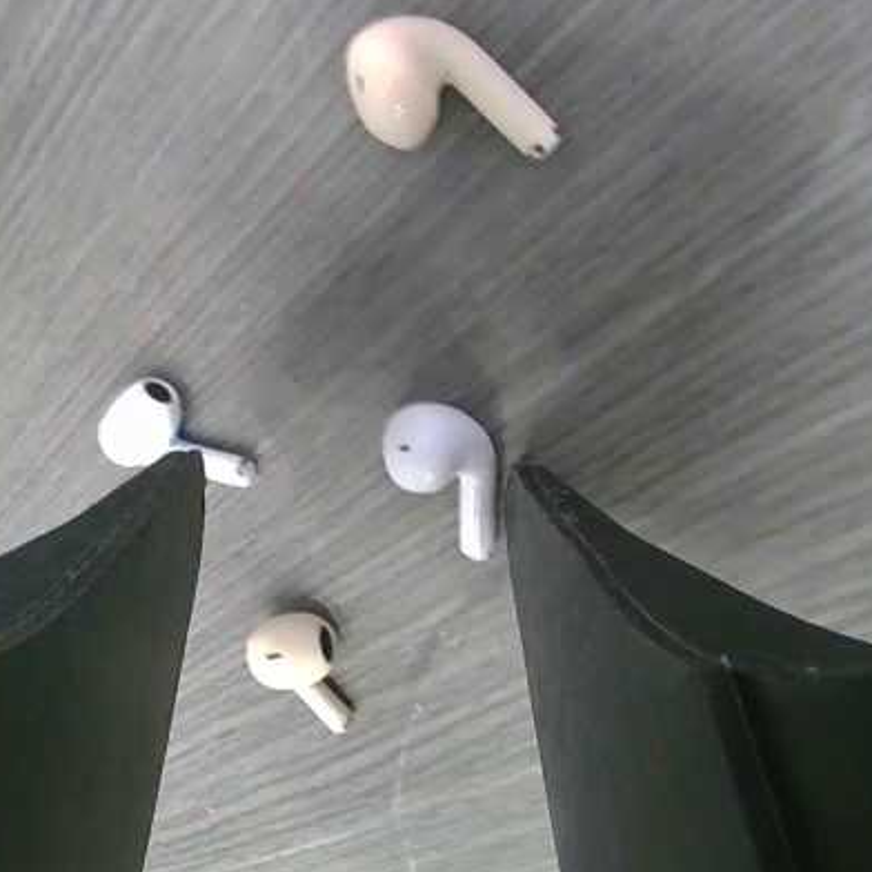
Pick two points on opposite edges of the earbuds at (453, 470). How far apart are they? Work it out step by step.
True span ≈ 2.5 cm
Endpoints: (395, 412), (497, 514)
Span in the image = √((497 − 395)² + (514 − 412)²) = 144 px
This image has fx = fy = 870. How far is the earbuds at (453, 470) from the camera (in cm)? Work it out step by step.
Distance = focal length × true span / span in the image = 870 × 2.5 / 144 = 15.1 cm
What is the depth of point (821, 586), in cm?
13.6
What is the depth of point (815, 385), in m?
0.12
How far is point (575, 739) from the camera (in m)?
0.10
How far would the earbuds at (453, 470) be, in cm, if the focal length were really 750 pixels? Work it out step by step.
Distance = focal length × true span / span in the image = 750 × 2.5 / 144 = 13.0 cm
